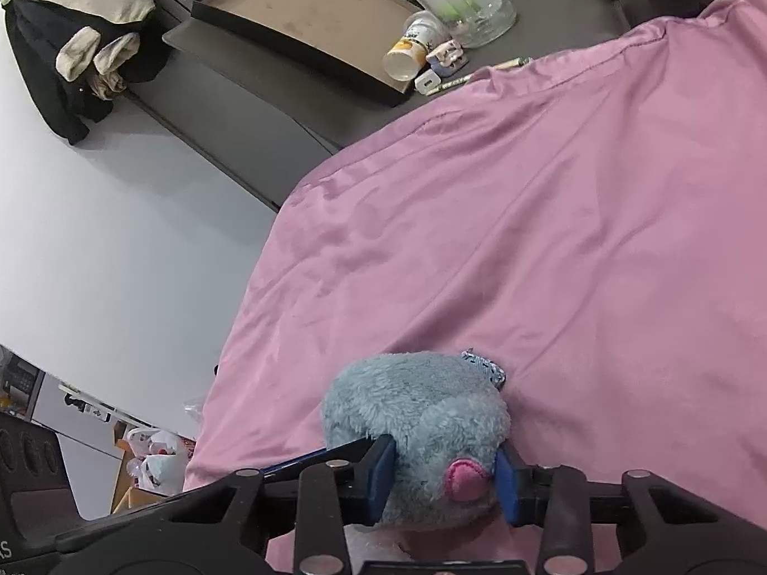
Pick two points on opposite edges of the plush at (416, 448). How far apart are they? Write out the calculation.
True size ≈ 6.7 cm
Edge pixels: (411, 353), (422, 530)
Apparent size = √((422 − 411)² + (530 − 353)²) = 177 px
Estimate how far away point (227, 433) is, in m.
0.366
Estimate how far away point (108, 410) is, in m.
1.162
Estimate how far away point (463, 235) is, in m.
0.273
